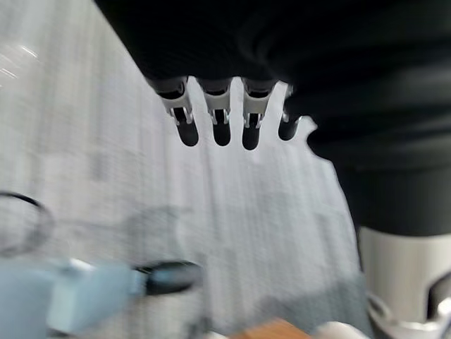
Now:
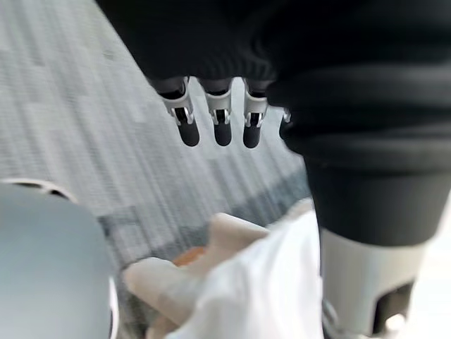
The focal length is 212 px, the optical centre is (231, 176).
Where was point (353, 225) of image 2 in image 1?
on the gripper
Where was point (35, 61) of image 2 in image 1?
hidden
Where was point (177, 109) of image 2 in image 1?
on the gripper
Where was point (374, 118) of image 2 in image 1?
on the gripper
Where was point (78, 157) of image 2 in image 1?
[184, 183]
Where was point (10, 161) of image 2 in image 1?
[132, 177]
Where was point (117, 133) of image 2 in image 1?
[221, 165]
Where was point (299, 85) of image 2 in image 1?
on the gripper
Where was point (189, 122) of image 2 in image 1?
on the gripper
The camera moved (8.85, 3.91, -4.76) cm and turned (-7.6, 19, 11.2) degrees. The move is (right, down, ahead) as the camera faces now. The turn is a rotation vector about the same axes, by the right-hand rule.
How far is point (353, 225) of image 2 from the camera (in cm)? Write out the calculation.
In image 1: it moves with the camera, so can't triangulate
Depth by eye: about 6.9 cm
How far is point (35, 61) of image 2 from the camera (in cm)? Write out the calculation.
In image 1: hidden, so can't triangulate
Depth by eye: about 57.6 cm
